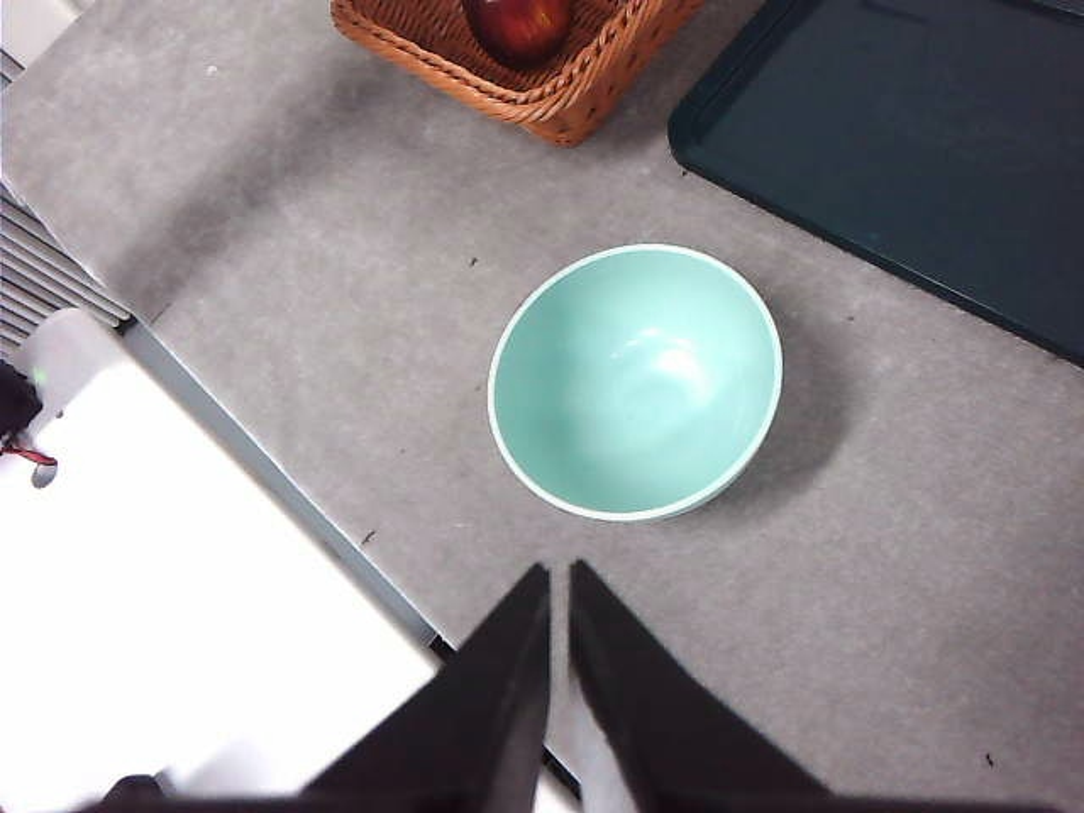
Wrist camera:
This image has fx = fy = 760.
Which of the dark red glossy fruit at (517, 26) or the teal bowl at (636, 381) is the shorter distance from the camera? the teal bowl
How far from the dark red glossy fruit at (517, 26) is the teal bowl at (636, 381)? 21.4 cm
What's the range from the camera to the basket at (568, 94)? 36.6 cm
